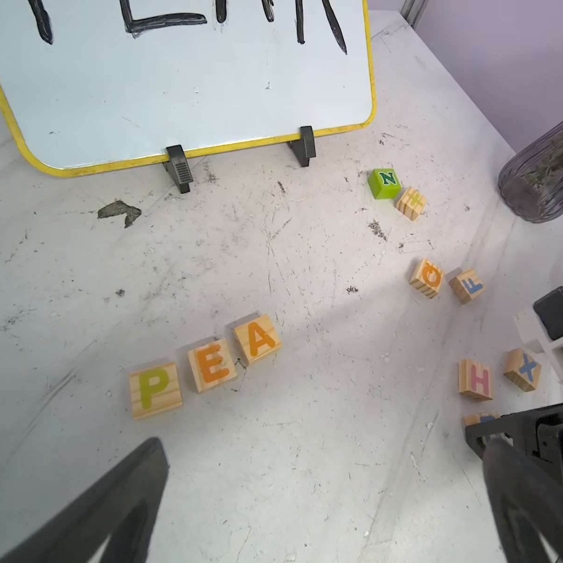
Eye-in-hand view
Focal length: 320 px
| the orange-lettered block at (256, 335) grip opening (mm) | 30 |
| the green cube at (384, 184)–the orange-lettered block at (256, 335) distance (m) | 0.225 |
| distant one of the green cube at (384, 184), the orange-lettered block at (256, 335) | green cube |
